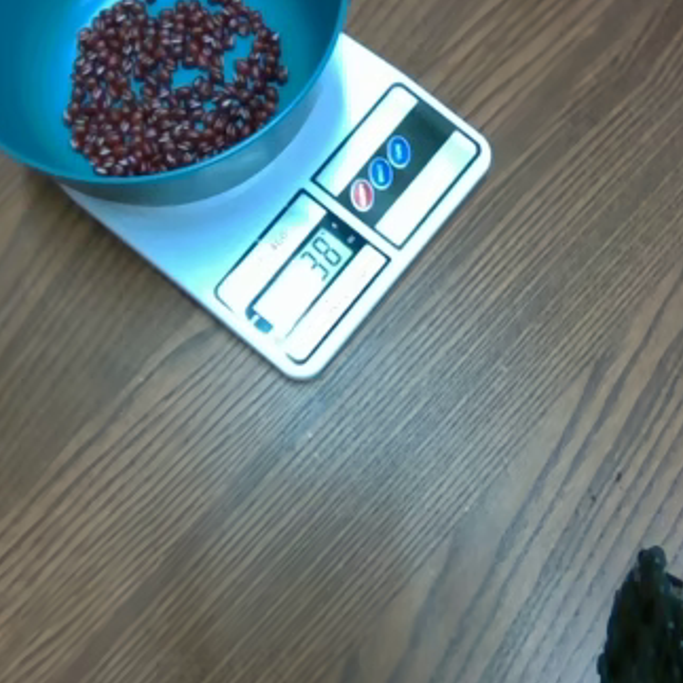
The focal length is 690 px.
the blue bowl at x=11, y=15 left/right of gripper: Left.
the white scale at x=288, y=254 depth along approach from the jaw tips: 9.6 inches.
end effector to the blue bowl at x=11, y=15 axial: 10.8 inches.
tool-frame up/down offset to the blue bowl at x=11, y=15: Up 2.9 inches.
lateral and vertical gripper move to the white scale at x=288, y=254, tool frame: Left 0.1 inches and down 1.1 inches.
